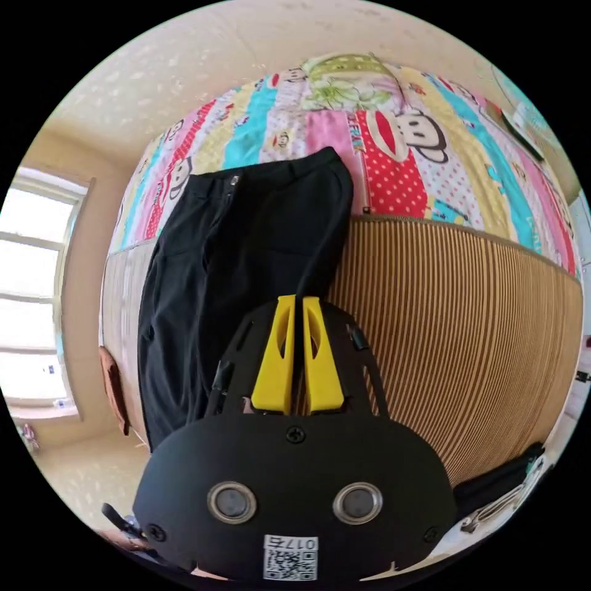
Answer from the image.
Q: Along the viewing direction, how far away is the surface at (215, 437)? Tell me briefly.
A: From the lens, the surface at (215, 437) is about 4.1 centimeters away.
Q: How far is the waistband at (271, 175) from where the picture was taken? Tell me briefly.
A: In camera coordinates, the waistband at (271, 175) has a depth of 23.6 centimeters.
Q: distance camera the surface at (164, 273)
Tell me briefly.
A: From where the picture was taken, the surface at (164, 273) is about 31.4 centimeters away.
